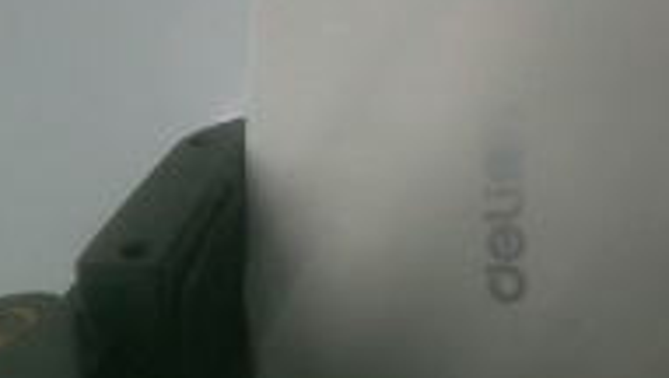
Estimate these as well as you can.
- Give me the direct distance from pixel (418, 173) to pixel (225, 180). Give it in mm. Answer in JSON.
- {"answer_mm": 22}
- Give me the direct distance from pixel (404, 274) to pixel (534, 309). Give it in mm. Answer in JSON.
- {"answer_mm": 15}
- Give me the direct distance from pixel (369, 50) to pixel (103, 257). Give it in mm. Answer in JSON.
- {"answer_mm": 38}
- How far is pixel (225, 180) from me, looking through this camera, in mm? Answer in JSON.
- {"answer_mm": 87}
